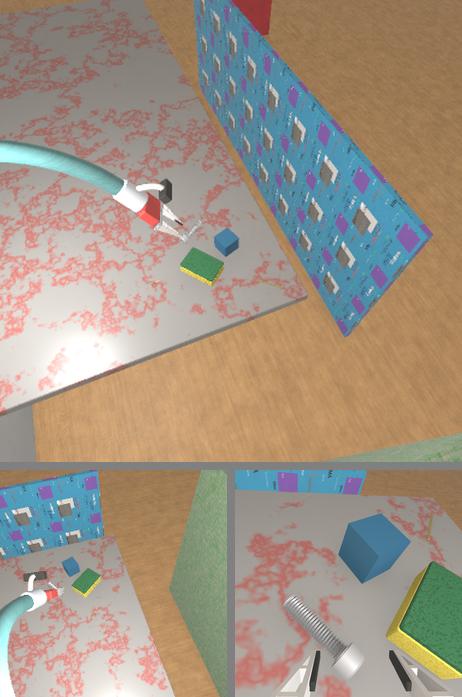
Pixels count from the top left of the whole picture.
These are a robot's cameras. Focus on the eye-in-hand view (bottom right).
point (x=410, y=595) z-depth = 176 mm.
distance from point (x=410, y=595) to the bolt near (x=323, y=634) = 96 mm.
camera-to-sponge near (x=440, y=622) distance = 150 mm.
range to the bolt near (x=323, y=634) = 132 mm.
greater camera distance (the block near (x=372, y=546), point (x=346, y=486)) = Point (x=346, y=486).
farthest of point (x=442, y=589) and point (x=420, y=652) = Point (x=442, y=589).
